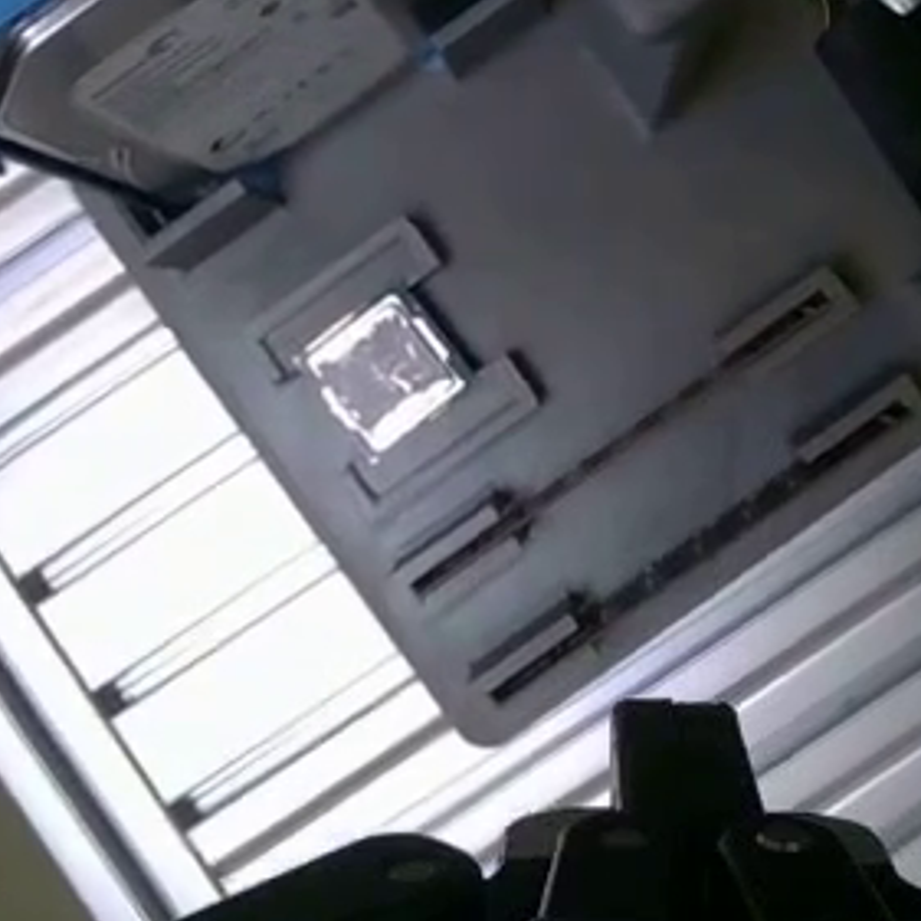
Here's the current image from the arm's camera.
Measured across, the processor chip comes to 3.7 cm.
